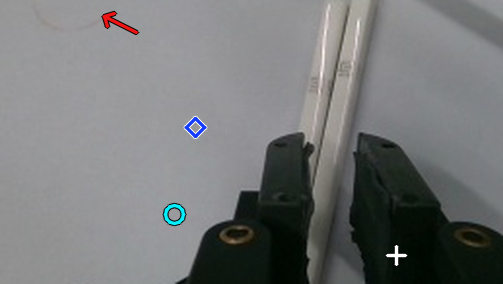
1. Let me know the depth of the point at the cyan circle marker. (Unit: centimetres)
13.2 centimeters
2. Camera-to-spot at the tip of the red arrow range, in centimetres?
16.0 centimeters
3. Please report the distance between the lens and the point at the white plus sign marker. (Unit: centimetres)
7.1 centimeters
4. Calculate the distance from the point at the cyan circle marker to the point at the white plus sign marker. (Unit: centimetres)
7.8 centimeters
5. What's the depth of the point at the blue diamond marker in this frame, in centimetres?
13.9 centimeters
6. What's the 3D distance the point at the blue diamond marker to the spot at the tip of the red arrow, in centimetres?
5.9 centimeters
